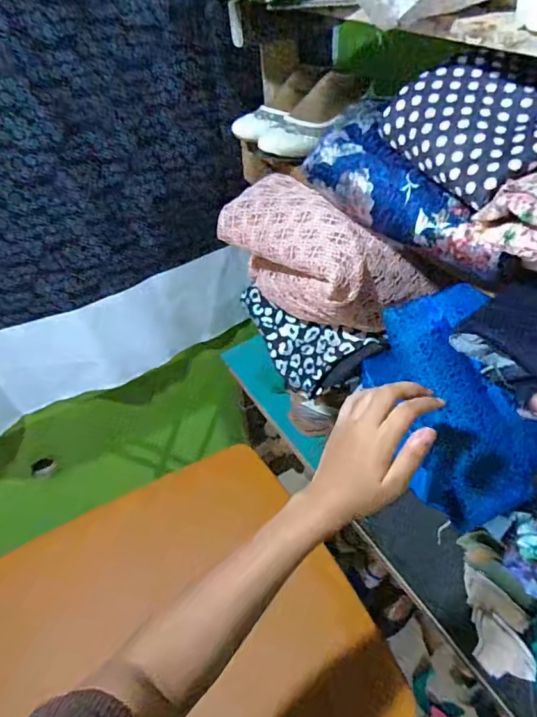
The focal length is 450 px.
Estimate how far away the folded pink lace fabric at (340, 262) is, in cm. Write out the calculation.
Edge pixels: (221, 209), (383, 330)
Physical size ~ 30.4 cm
Size in the image = sqrt((383 - 221)**2 + (330 - 209)**2) = 202 px
Distance from the camera = focal length * physical size / size in the image = 450 * 30.4 / 202 = 67.7 cm
